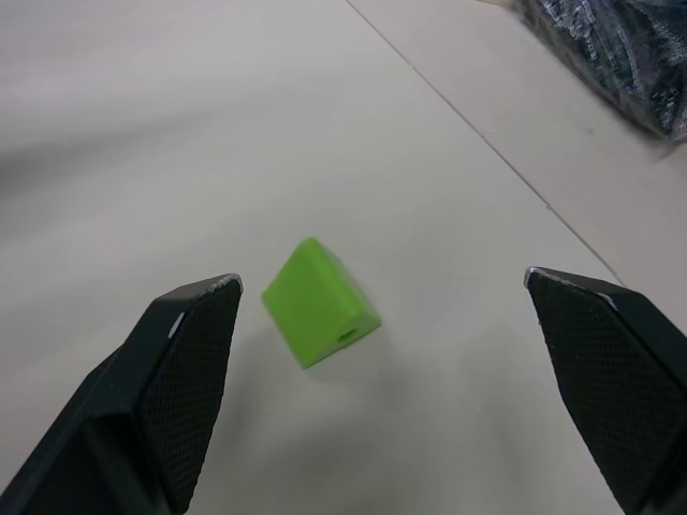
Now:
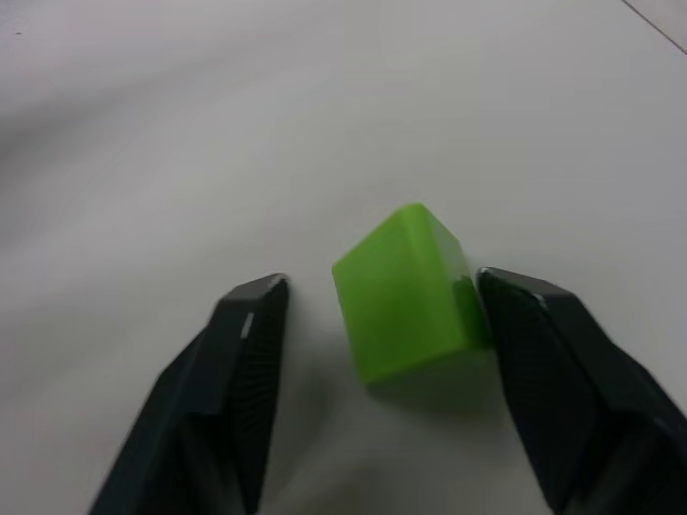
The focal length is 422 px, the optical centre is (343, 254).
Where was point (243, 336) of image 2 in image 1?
on the gripper
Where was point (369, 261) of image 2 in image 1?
[281, 281]
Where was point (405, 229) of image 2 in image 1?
[304, 257]
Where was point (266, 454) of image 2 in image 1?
on the gripper
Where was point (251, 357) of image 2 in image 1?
on the gripper
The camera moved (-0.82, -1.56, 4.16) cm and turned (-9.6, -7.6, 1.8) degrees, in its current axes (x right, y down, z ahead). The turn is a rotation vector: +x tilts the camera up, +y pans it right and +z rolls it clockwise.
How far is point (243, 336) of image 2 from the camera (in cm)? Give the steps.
Same point in image 1: it moves with the camera, so can't triangulate
Depth by eye ≈ 6.8 cm
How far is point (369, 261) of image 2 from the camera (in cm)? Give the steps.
Same point in image 1: (281, 281)
Lens distortion: small
With the camera's turn undone = (281, 281) rotated by (9.6, 7.6, -1.8) degrees = (337, 211)
Parallax in y = 211 − 261 = -50 px
Pixels from centre = 211 − 254 = -43 px
Depth = (focal length × move down − pixels from centre × move ahead) / parallax = (422 × (-1.56) − (-43) × 4.16) / (-50) = (-658.32 − (-178.88)) / (-50) = -479.44 / (-50) = 9.6 cm
